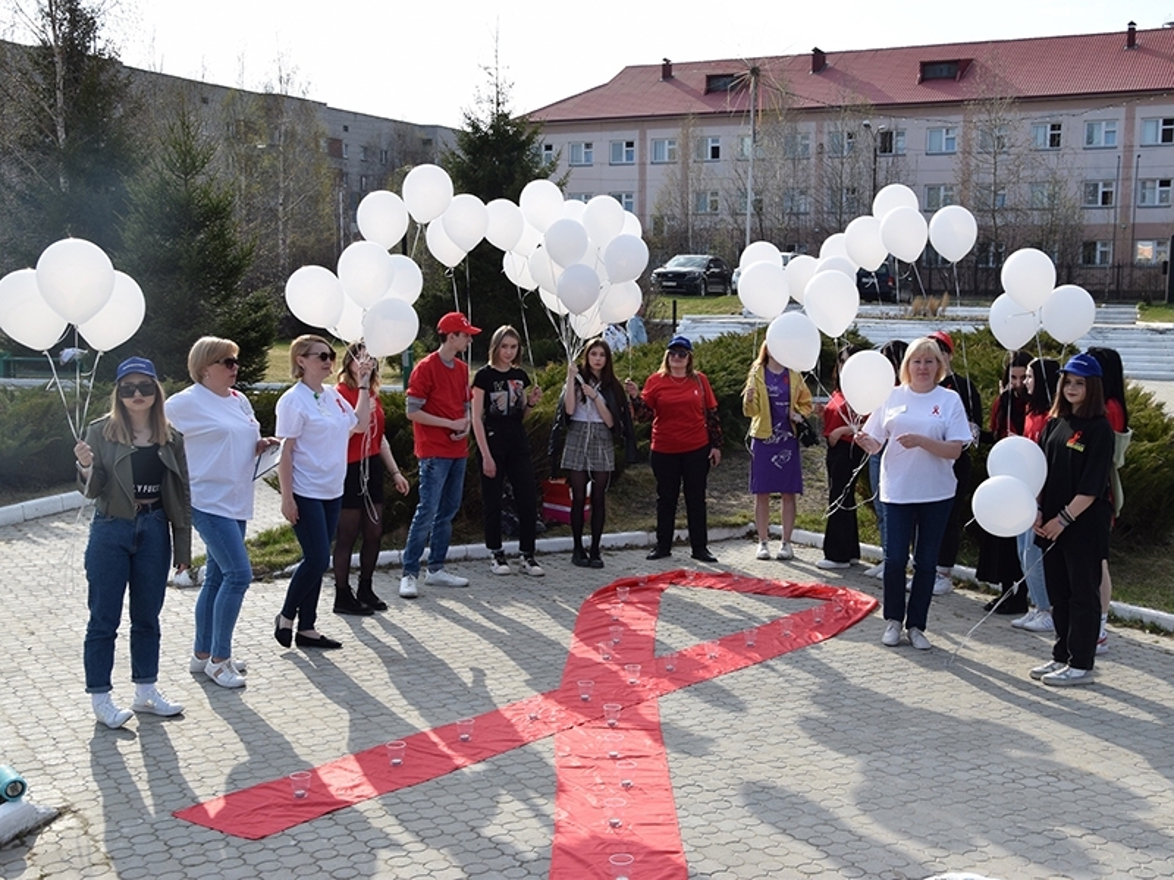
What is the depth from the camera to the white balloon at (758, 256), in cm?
947.7
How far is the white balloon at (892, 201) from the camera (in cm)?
897.7
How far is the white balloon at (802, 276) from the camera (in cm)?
903.1
